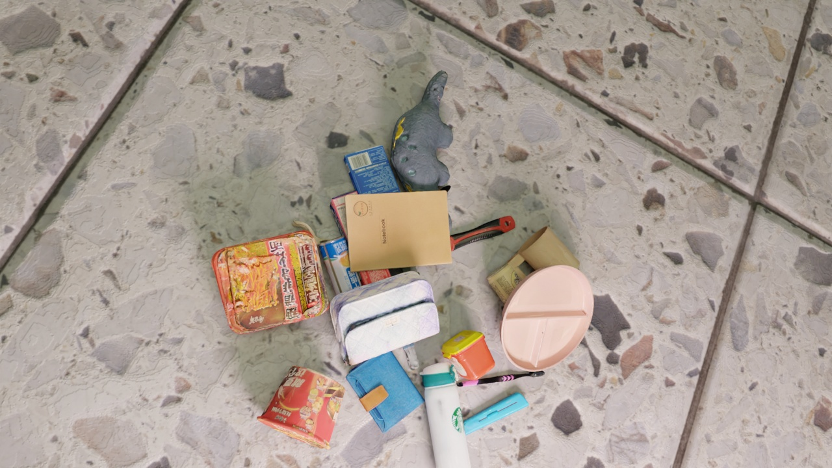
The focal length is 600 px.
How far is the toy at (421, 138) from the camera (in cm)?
123.4
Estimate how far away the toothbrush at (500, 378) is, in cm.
120.6
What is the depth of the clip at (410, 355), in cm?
117.3
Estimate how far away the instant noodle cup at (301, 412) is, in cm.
105.8
